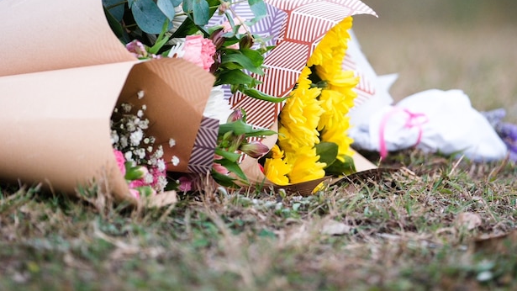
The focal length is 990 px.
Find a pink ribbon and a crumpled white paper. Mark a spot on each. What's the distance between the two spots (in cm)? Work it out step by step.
Pink ribbon: at (408, 125), depth ≈ 124.7 cm
Crumpled white paper: at (430, 128), depth ≈ 124.6 cm
Gap across the image ≈ 2.9 cm
Depth gap = 124.7 - 124.6 = 0.1 cm
Distance = √(gap across the image² + depth gap²) = √(2.9² + 0.1²) = 2.9 cm
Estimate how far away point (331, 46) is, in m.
1.081
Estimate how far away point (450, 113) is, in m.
1.269
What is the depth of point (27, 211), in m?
0.879
